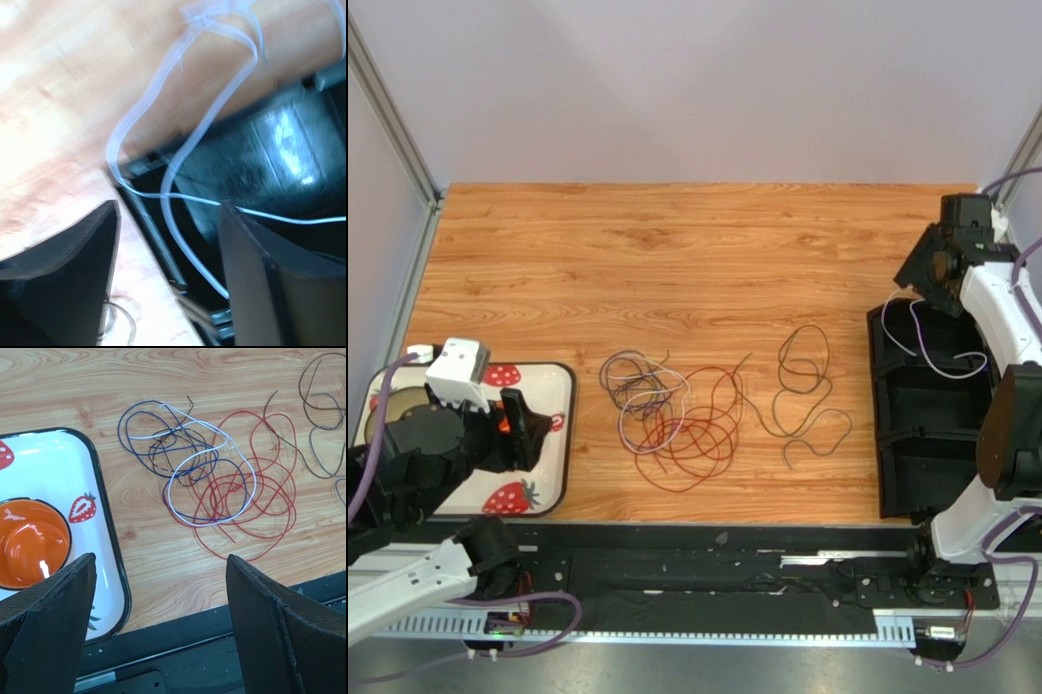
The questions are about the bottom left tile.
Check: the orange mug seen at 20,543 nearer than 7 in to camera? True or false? False
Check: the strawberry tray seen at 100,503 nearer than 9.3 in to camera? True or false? False
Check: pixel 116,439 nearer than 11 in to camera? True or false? False
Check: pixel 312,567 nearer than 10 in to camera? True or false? False
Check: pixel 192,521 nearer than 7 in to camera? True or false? False
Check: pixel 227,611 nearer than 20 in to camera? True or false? True
